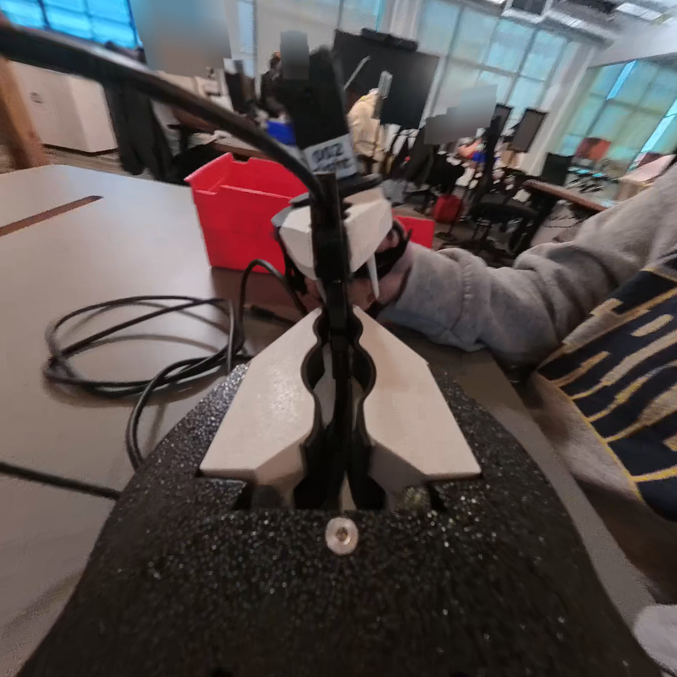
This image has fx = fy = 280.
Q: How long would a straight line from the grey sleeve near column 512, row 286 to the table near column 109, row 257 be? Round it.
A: 47 cm.
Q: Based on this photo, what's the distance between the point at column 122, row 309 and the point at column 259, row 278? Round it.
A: 15 cm.
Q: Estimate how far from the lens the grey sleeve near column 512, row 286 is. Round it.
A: 30 cm.
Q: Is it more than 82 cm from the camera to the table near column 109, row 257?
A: No.
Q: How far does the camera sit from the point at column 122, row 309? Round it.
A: 27 cm.
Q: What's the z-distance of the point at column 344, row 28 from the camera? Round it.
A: 475 cm.
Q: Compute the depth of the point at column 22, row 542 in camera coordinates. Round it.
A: 13 cm.
